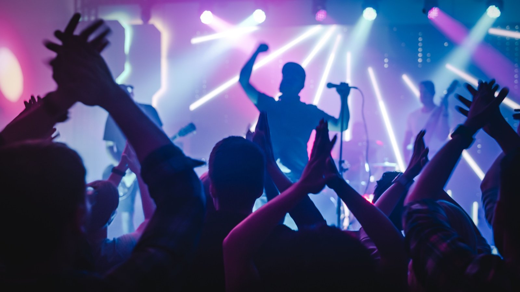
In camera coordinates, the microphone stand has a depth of four hundred twenty centimetres.
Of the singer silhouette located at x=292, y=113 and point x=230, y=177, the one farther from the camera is the singer silhouette located at x=292, y=113.
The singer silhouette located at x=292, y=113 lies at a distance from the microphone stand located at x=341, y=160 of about seventy centimetres.
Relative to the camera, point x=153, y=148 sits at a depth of one hundred twenty-one centimetres.
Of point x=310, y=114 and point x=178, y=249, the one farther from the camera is point x=310, y=114.
